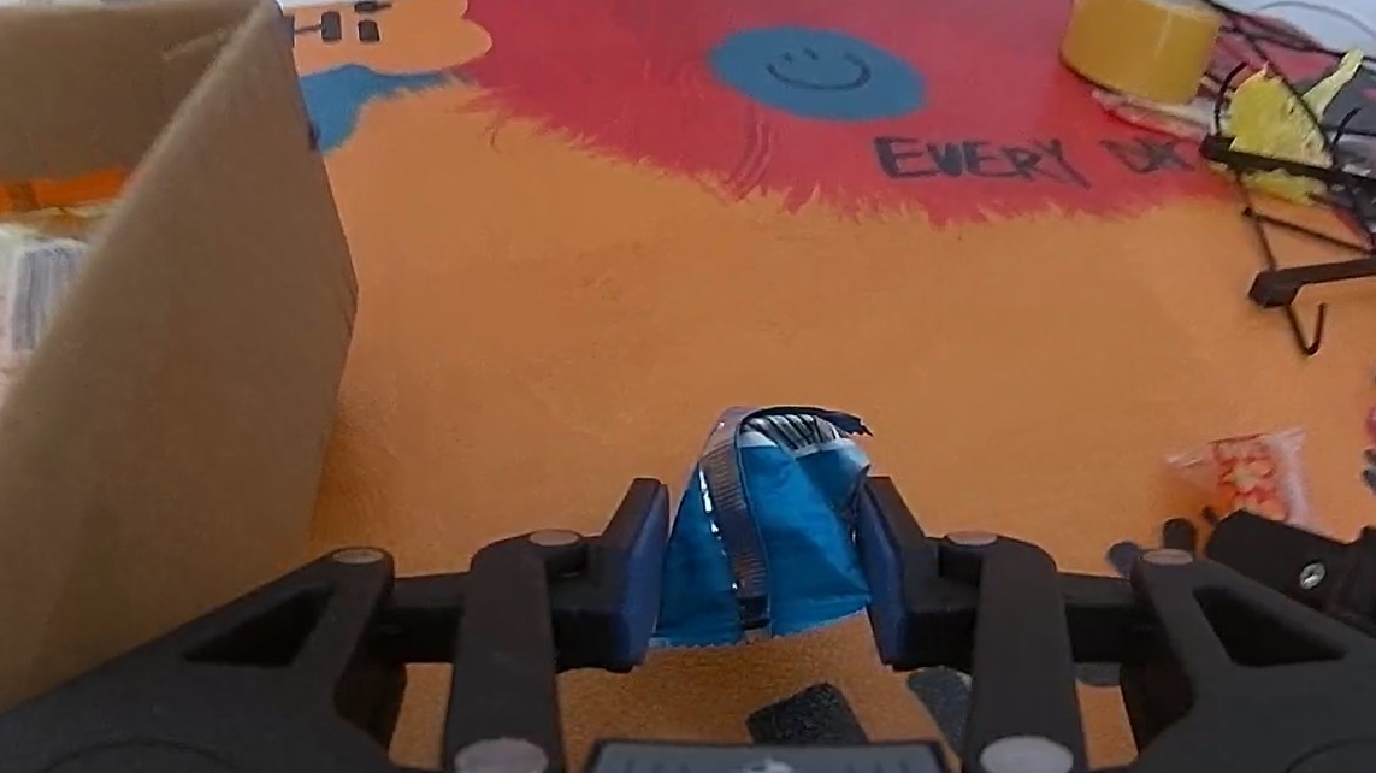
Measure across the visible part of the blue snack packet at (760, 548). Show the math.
Real size ≈ 3.8 cm
Edges: (760, 407), (760, 637)
Apparent size = 637 − 407 = 230 px
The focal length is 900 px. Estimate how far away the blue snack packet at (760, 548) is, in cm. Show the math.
Depth = focal length × real size / apparent size = 900 × 3.8 / 230 = 14.9 cm
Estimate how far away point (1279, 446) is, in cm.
20.7
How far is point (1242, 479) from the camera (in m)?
0.200
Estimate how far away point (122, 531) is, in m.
0.081
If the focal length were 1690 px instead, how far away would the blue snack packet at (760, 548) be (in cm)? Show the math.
Depth = focal length × real size / apparent size = 1690 × 3.8 / 230 = 27.9 cm
